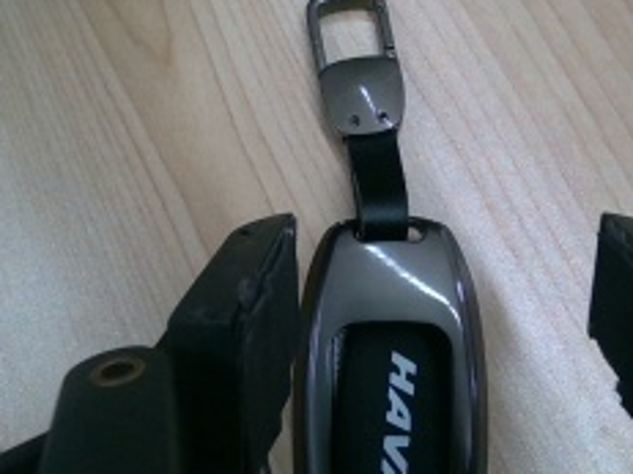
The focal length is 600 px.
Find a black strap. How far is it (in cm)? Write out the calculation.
Pixel: (374, 154)
Endpoints: (355, 190), (403, 184)
Size in pixels = sqrt((403 - 355)^2 + (190 - 184)^2) = 48 px
True size ≈ 1.1 cm
Distance = focal length * true size / size in pixels = 600 * 1.1 / 48 = 13.8 cm
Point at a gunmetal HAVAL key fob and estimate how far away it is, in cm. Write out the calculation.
Pixel: (390, 368)
Endpoints: (311, 271), (467, 271)
Size in pixels = 467 - 311 = 156 px
True size ≈ 3.4 cm
Distance = focal length * true size / size in pixels = 600 * 3.4 / 156 = 13.1 cm
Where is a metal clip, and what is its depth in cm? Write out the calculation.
Pixel: (363, 89)
Endpoints: (319, 70), (397, 53)
Size in pixels = sqrt((397 - 319)^2 + (70 - 53)^2) = 80 px
True size ≈ 2.0 cm
Distance = focal length * true size / size in pixels = 600 * 2.0 / 80 = 15.0 cm
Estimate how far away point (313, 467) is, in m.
0.123
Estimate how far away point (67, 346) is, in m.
0.140
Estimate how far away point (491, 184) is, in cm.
15.2
